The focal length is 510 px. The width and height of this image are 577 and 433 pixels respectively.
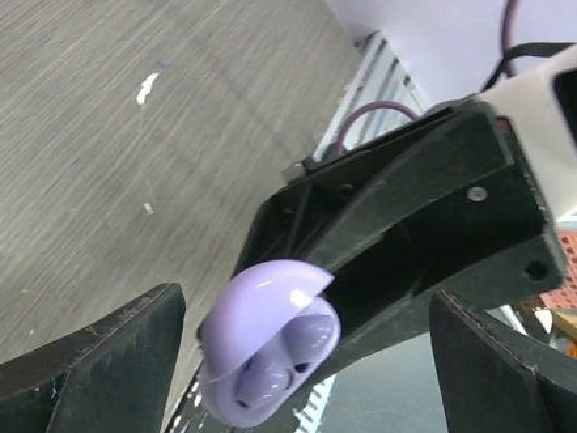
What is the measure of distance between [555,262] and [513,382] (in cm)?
10.4

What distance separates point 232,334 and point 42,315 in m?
0.210

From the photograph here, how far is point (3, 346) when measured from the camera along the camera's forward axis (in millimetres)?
279

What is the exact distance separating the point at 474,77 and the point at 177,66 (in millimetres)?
415

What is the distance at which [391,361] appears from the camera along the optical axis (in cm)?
52.4

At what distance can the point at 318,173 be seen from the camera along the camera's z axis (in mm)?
210

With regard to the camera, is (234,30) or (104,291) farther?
(234,30)

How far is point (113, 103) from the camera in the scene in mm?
361

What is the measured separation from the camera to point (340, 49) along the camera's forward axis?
0.590 metres

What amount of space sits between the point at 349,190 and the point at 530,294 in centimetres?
7.8

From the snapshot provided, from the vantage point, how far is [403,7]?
62.5 centimetres

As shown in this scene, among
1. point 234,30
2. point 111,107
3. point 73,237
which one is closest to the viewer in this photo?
point 73,237

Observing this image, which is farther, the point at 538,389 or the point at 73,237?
the point at 73,237

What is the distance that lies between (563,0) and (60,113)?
52.3 cm

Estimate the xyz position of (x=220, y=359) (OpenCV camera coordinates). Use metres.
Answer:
(-0.018, 0.037, 0.133)

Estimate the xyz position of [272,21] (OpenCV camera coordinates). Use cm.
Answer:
(-1.5, -19.0, 51.0)

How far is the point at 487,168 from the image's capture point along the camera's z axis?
0.554 ft

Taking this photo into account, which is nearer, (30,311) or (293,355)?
(293,355)

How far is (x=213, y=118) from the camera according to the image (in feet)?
1.397

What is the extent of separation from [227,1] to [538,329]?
27.41 inches

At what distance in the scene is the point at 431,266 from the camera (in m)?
0.194

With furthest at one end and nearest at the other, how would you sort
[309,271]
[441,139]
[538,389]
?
[441,139] > [309,271] > [538,389]

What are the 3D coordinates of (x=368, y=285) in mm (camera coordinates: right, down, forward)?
(32, 28, 204)
